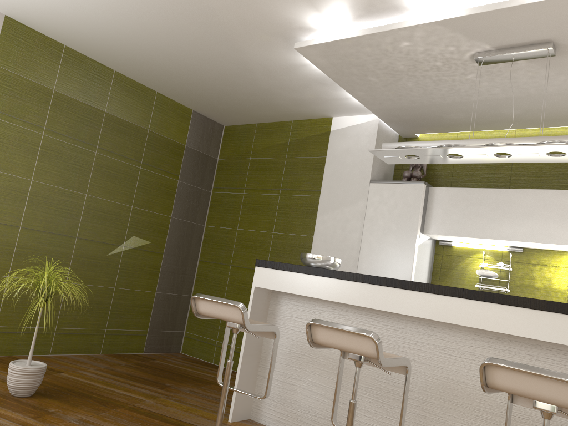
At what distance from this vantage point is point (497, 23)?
283 centimetres

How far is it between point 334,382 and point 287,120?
309 cm

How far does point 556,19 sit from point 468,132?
202 cm

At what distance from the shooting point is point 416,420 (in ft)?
9.35

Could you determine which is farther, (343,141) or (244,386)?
(343,141)

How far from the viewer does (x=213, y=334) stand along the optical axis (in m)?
5.45

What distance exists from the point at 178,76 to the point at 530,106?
10.1ft

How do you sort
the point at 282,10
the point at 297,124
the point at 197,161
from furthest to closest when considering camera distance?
the point at 197,161
the point at 297,124
the point at 282,10

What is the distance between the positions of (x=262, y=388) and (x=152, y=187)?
2.62 metres

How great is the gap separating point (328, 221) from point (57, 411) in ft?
9.32

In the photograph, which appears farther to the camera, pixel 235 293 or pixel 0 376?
pixel 235 293

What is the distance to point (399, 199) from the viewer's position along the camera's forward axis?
176 inches

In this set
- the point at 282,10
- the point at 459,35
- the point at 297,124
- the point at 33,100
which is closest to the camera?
the point at 459,35

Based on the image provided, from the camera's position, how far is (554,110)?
12.6 ft

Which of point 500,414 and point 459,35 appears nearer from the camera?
point 500,414

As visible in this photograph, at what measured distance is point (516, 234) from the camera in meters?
3.94

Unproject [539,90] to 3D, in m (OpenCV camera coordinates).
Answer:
(1.85, -0.89, 3.55)

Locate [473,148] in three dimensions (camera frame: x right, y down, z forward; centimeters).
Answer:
(115, -39, 298)

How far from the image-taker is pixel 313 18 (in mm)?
3270

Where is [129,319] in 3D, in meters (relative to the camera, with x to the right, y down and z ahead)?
(-1.60, 1.10, 5.10)

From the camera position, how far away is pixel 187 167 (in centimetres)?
562

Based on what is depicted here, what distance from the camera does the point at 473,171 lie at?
181 inches

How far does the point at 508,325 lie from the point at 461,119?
2.37 m
